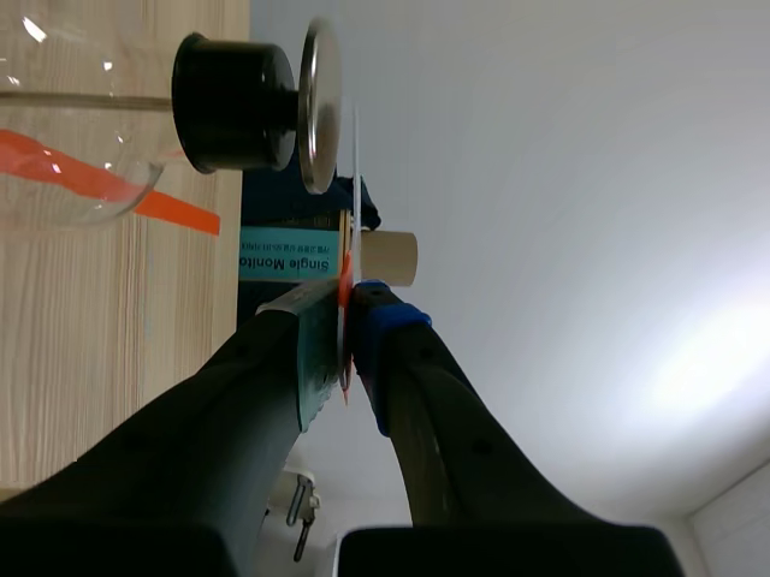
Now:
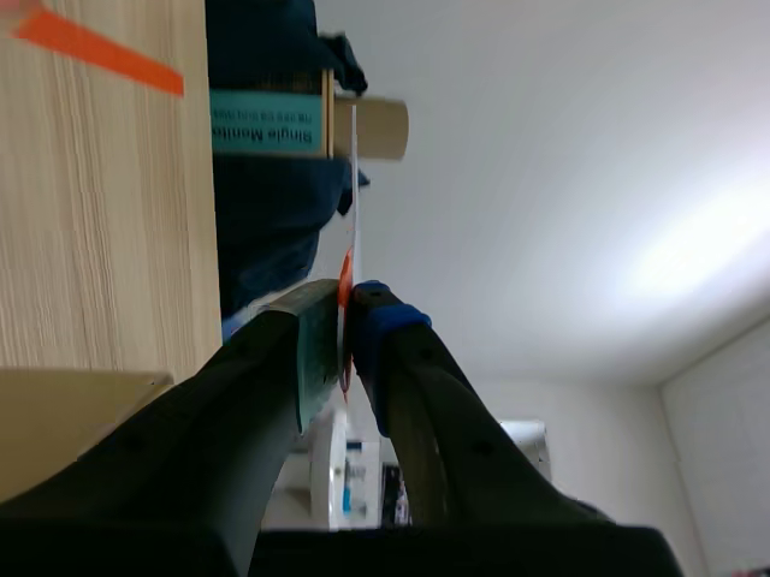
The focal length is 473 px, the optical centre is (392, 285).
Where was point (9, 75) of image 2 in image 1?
[90, 230]
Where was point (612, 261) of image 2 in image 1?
[622, 380]
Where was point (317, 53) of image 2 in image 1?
[335, 195]
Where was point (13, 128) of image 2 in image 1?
[86, 270]
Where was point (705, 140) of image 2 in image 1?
[697, 264]
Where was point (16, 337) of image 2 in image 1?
[56, 451]
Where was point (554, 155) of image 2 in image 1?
[555, 278]
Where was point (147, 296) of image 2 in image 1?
hidden
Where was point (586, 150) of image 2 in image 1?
[585, 274]
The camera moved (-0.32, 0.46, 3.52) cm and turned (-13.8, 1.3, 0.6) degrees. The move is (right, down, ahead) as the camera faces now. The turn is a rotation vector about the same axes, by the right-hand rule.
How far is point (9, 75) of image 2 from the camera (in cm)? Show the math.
Match in image 1: (90, 230)
Lens distortion: too large to triangulate
Depth: about 21.9 cm
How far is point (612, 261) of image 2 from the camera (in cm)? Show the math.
Match in image 1: (622, 380)
Lens distortion: small
Without the rotation = (622, 380) rotated by (13.8, -1.3, -0.6) degrees = (605, 262)
Parallax in x = 605 - 612 = -7 px, too small to triangulate
Depth: about 149.5 cm
